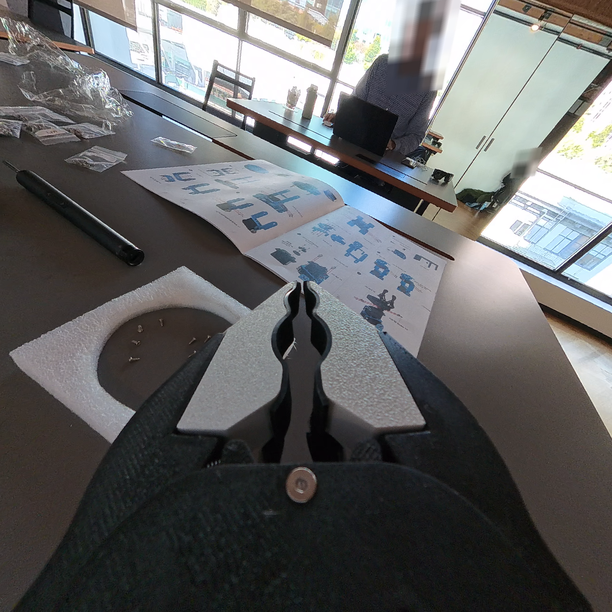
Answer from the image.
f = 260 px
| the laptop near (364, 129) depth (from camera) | 52.7 inches |
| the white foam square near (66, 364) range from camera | 5.6 inches |
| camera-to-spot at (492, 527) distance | 1.8 inches |
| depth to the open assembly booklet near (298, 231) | 13.8 inches |
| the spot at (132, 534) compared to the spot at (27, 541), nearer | the spot at (132, 534) |
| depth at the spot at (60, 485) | 4.6 inches |
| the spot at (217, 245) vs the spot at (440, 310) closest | the spot at (217, 245) |
